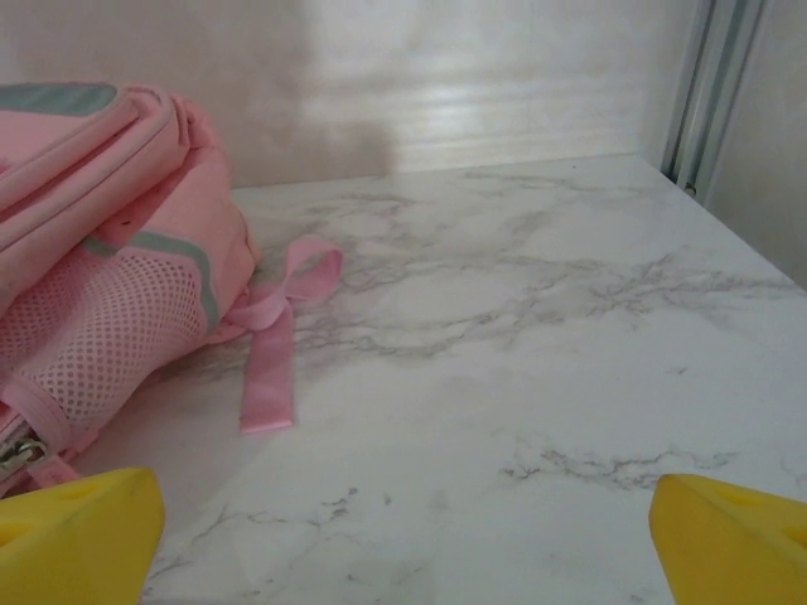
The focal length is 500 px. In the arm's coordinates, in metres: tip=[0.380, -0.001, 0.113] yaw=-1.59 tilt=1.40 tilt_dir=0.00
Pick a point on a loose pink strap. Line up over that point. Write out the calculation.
Loose pink strap: at (271, 359)
Where the gripper would land: below the image
Offset right in the image: about -0.084 m
Offset up in the image: about 0.154 m
Image right, in the arm's axes = (cos(yaw), sin(yaw)) = (cos(-1.59), sin(-1.59)) = (-0.019, -1.000)
Image up, in the arm's axes = (-sin(yaw), cos(yaw)) = (1.000, -0.019)
Move = offset right * image right + offset up * image up = -0.084 * (-0.019, -1.000) + 0.154 * (1.000, -0.019) = (0.156, 0.081) m
Goal = tip + move = (0.380, -0.001) + (0.156, 0.081) = (0.536, 0.080) m
Length of the move = sqrt(0.156^2 + 0.081^2) = 0.176 m
Already lined up (within 0.02 m)? 0.176 >= 0.02, so no
